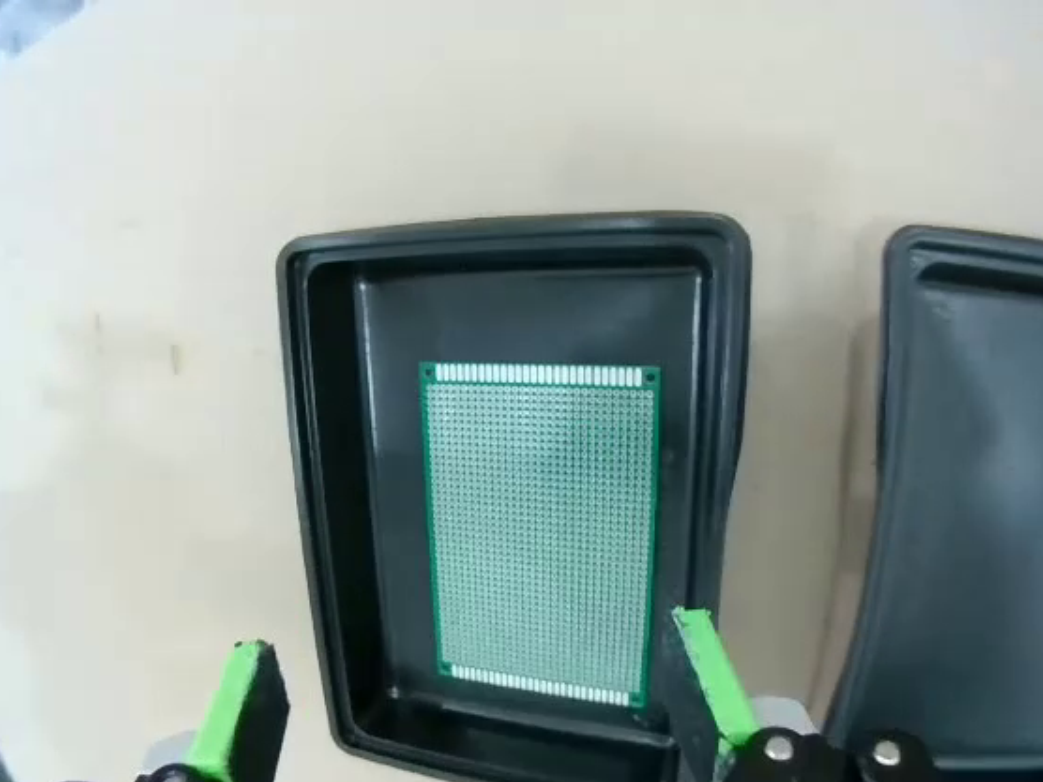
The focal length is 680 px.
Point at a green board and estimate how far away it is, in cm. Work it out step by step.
Location: (539, 451)
Opposite edges: (430, 532), (653, 536)
Span in the image = √((653 − 430)² + (536 − 532)²) = 223 px
Physical span ≈ 7.7 cm
Depth = focal length × physical span ÷ span in the image = 680 × 7.7 ÷ 223 = 23.5 cm
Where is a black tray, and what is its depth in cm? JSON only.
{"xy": [561, 289], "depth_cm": 19.8}
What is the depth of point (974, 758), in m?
0.19
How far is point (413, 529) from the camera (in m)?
0.23
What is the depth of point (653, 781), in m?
0.21
